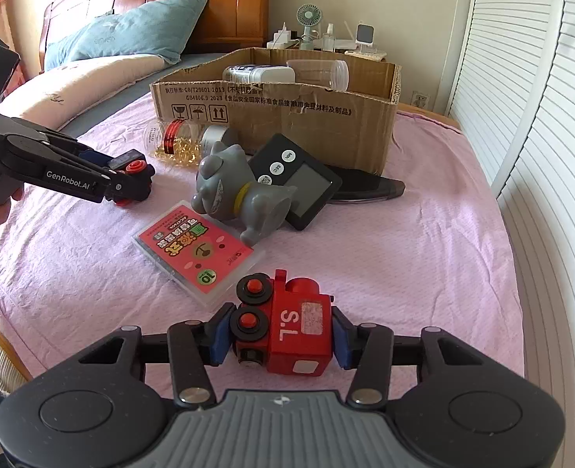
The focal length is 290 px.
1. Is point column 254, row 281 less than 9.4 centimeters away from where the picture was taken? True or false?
False
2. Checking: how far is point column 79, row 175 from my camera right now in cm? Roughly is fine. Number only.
15
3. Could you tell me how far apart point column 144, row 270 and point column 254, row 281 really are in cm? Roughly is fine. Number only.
10
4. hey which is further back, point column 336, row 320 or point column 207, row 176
point column 207, row 176
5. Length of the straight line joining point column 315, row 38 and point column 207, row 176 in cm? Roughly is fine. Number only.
113
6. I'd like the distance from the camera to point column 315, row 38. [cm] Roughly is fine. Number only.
100
